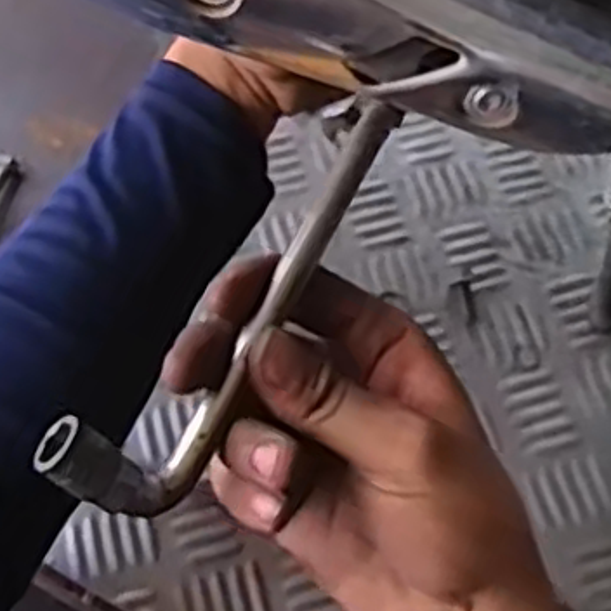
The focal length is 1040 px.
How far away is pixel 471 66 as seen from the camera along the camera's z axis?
0.949 feet

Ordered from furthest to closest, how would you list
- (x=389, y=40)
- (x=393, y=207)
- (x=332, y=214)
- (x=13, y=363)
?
(x=393, y=207)
(x=13, y=363)
(x=332, y=214)
(x=389, y=40)

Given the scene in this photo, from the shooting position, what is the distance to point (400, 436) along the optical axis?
0.315 meters

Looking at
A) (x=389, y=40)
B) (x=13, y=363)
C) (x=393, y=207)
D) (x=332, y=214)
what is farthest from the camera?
(x=393, y=207)

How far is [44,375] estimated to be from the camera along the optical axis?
393mm

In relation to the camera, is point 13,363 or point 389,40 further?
point 13,363

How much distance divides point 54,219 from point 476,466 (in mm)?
193

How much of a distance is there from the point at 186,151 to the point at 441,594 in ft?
0.653

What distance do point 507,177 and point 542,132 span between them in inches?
11.10

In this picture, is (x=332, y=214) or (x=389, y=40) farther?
(x=332, y=214)

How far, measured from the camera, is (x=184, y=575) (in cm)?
49.6

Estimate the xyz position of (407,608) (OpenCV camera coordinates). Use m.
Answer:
(0.031, 0.093, 0.341)

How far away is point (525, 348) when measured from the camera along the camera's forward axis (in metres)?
0.543

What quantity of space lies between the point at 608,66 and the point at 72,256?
21.7 centimetres

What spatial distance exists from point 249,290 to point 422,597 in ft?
0.360

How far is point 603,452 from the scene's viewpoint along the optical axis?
52.0cm

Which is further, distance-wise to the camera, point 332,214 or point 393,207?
point 393,207

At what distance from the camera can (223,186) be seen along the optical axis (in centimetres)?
42.7

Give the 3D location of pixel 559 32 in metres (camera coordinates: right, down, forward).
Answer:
(0.071, -0.077, 0.287)

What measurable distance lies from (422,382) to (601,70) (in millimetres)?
114

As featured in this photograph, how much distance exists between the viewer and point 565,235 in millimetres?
569

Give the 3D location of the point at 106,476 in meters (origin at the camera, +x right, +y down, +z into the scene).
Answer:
(-0.055, 0.046, 0.289)

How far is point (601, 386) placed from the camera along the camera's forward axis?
53.4 cm
